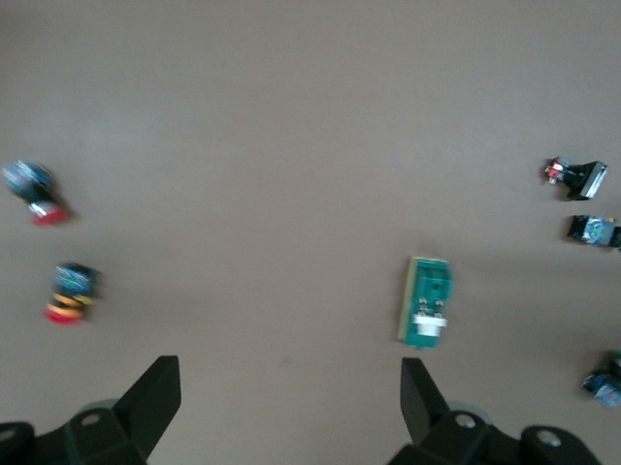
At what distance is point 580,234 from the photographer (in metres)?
0.509

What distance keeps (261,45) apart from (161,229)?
10.85 inches

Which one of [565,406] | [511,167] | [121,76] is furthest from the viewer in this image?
[565,406]

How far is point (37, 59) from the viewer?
473mm

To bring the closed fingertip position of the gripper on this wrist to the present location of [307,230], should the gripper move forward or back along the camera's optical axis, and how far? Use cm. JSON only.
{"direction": "forward", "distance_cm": 35.1}

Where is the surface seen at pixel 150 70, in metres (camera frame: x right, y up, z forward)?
(-0.209, 0.215, 0.480)

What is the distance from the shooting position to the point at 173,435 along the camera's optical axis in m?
0.541

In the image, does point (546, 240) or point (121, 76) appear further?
point (546, 240)

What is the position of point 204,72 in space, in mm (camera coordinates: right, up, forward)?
(-141, 213, 484)

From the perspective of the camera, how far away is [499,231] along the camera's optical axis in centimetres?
52.9

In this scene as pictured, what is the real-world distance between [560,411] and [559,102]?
1.496 ft

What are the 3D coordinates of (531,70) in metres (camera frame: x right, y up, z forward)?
(0.294, 0.225, 0.504)

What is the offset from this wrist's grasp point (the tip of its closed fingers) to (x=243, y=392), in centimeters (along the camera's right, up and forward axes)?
(-9.1, -16.3, 37.5)

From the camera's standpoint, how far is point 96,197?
0.496 m

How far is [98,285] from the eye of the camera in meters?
0.510

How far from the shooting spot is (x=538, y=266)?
538 millimetres

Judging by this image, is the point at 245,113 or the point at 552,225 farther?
the point at 552,225

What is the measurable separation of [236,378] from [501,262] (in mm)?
413

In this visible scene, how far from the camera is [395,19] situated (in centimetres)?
48.7

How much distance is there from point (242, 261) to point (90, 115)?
0.892ft

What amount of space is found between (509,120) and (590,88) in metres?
0.119

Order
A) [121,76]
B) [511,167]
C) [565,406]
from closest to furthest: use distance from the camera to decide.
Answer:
[121,76]
[511,167]
[565,406]

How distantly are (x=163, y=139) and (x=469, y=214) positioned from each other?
42.7cm

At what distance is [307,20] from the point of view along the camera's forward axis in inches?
18.97

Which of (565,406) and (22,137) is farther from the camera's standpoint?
(565,406)

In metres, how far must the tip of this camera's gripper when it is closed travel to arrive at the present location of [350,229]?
0.366

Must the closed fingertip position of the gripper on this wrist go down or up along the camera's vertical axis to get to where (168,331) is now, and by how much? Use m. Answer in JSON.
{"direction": "down", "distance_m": 0.071}
